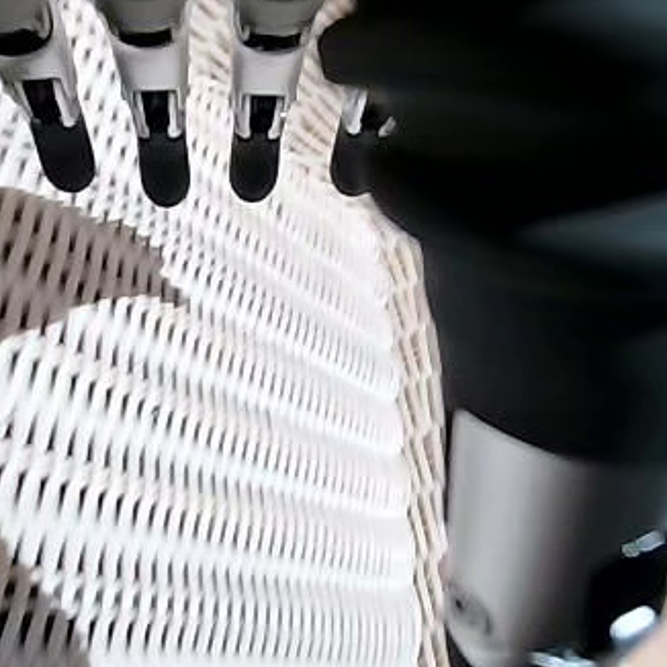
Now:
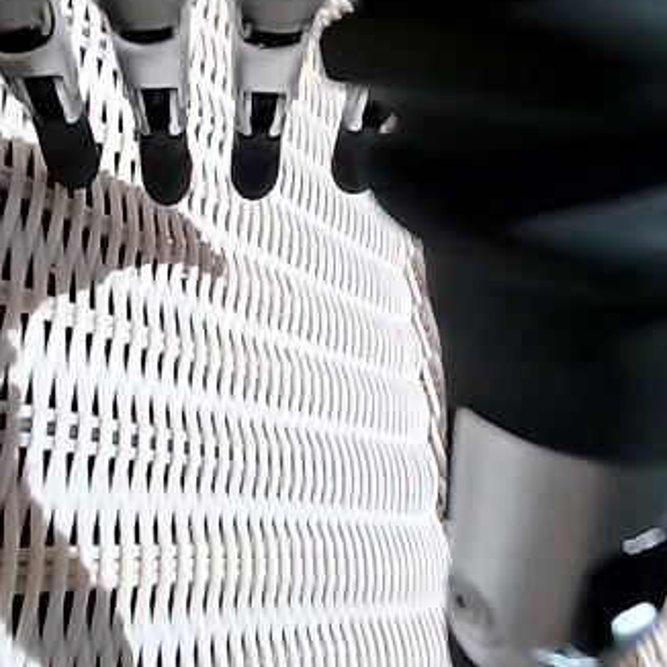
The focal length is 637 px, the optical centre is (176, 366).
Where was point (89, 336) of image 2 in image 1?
[54, 368]
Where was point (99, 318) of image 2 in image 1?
[67, 352]
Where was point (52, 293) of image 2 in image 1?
[23, 326]
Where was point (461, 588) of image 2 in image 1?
on the gripper
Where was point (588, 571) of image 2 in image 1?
on the gripper
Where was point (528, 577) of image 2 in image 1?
on the gripper
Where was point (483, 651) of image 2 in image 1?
on the gripper
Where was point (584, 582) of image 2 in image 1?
on the gripper
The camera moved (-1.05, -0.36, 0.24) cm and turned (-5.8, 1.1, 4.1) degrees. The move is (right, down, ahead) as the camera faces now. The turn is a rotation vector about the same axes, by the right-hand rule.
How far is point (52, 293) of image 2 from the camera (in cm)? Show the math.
Match in image 1: (23, 326)
Lens distortion: small
Corrected for the turn = (23, 326) rotated by (5.8, -1.1, -4.1) degrees = (3, 272)
Parallax in x = 3 - 52 = -49 px
Pixels from centre = 3 - 176 = -173 px
Depth = (focal length * move right - pixels from centre * move ahead) / parallax = (637 * (-1.05) - (-173) * 0.24) / (-49) = (-668.85 - (-41.52)) / (-49) = -627.33 / (-49) = 12.8 cm
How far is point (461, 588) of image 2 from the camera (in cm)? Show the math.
Match in image 1: it moves with the camera, so can't triangulate
Depth: about 8.0 cm
